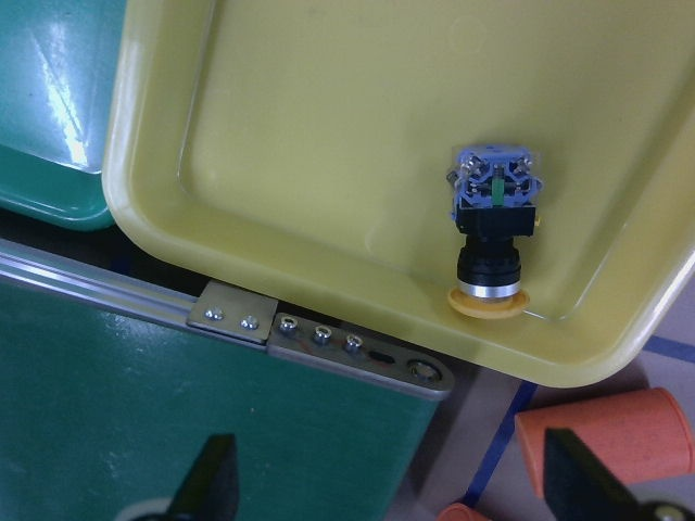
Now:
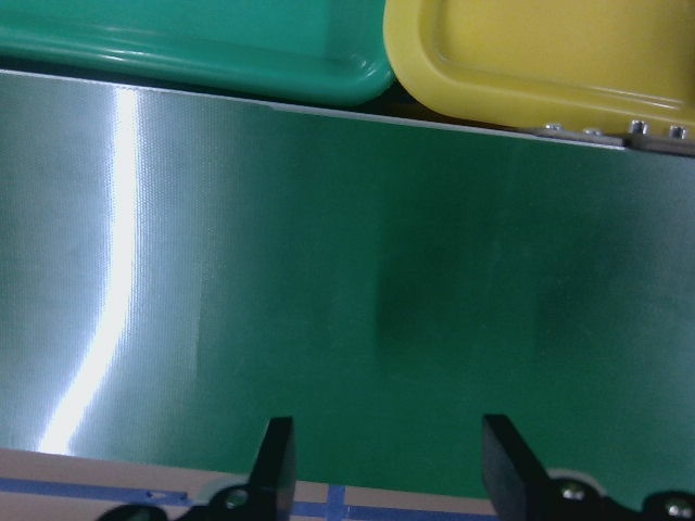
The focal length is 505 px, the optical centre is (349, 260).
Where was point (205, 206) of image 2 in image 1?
out of view
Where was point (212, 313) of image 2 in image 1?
out of view
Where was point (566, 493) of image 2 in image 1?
on the gripper
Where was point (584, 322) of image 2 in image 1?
hidden
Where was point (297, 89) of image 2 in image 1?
[27, 211]
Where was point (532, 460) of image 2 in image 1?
on the gripper
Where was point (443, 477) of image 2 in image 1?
out of view
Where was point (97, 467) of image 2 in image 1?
out of view
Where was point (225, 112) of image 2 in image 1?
out of view
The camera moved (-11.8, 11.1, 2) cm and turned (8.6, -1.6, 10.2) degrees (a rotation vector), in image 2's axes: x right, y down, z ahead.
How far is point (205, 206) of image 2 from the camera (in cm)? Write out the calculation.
In image 1: out of view, so can't triangulate
Depth by eye ≈ 18.3 cm
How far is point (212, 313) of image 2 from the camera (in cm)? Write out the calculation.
In image 1: out of view, so can't triangulate
Depth by eye ≈ 19.2 cm
